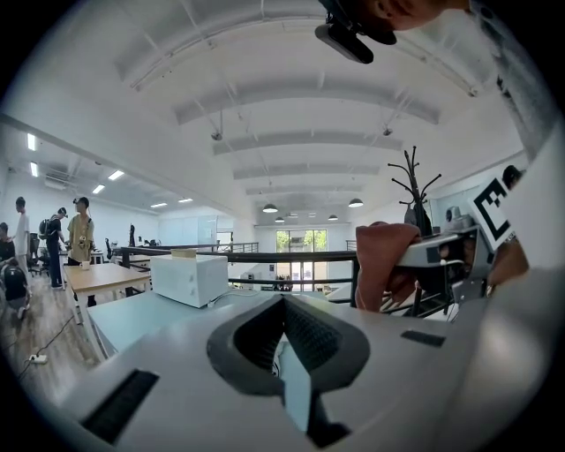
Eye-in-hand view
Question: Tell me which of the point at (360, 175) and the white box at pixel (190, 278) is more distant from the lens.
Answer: The point at (360, 175) is the farther one.

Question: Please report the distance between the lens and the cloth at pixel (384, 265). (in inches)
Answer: Approximately 6.0 in.

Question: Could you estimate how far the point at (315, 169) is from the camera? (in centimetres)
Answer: It's roughly 418.4 cm from the lens.

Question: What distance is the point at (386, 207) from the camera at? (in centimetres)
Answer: Roughly 452.0 cm from the viewpoint.

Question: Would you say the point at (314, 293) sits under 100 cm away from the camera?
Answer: yes

